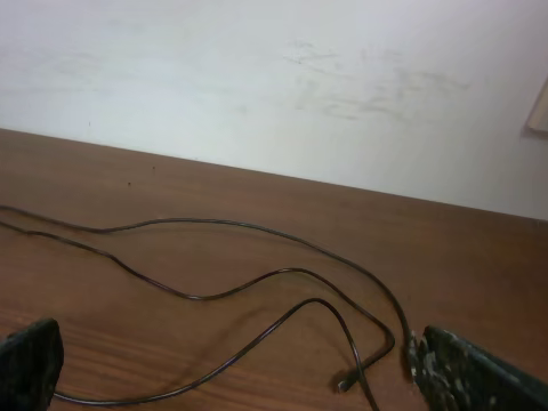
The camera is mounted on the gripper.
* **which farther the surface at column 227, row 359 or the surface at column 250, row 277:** surface at column 250, row 277
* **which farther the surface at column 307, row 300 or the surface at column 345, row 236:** surface at column 345, row 236
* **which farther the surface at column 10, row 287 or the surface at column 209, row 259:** surface at column 209, row 259
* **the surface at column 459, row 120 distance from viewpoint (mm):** 570
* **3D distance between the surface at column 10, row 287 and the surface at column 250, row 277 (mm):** 225
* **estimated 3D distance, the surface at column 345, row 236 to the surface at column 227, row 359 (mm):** 243
